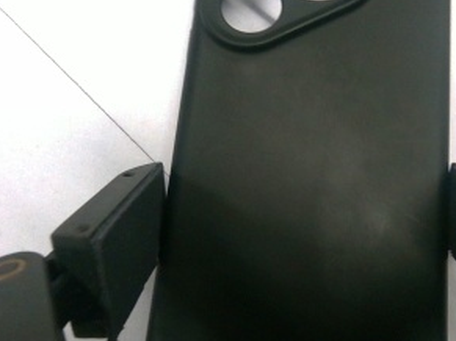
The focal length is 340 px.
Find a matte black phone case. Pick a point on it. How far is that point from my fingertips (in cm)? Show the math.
Where the fingertips would meet: at (299, 185), depth ~ 11.2 cm
Matte black phone case: at (303, 268), depth ~ 8.4 cm
Forward = object depth - fingertip depth = 8.4 - 11.2 = -2.8 cm
Right of the fingertips ~ -0.1 cm
Down from the fingertips ~ 1.9 cm
Total distance = sqrt(forward**2 + right**2 + down**2) = sqrt((-2.8)**2 + (-0.1)**2 + 1.9**2) = 3.4 cm
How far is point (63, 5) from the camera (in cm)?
11.3
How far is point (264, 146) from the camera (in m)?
0.090
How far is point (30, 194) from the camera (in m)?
0.103
